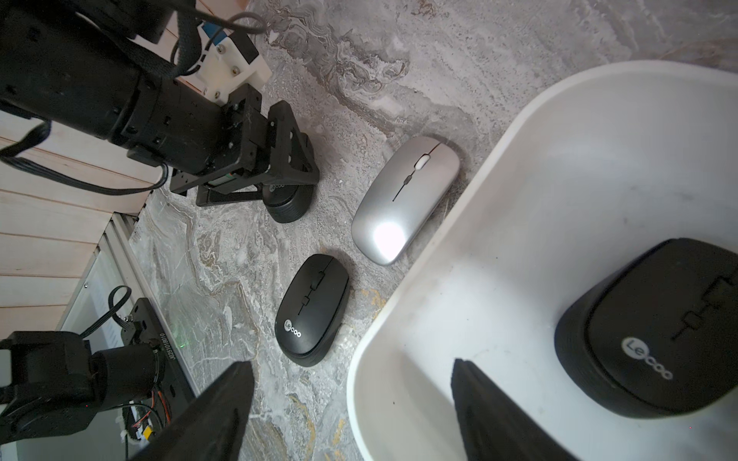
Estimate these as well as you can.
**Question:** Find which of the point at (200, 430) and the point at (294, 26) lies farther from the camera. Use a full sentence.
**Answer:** Checking the point at (200, 430) against the point at (294, 26), the farther from the camera turns out to be the point at (294, 26).

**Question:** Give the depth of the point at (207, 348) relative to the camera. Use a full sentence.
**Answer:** The estimated depth of the point at (207, 348) from the camera is 31.7 cm.

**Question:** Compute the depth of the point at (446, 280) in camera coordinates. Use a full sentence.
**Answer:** The depth of the point at (446, 280) is 20.2 cm.

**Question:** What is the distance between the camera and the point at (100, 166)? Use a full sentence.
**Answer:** The point at (100, 166) lies at roughly 42.4 cm from the camera.

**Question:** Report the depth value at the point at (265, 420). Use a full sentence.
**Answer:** From the lens, the point at (265, 420) is about 26.1 cm away.

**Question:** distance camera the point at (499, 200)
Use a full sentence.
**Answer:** The point at (499, 200) appears at a camera distance of 19.7 cm.

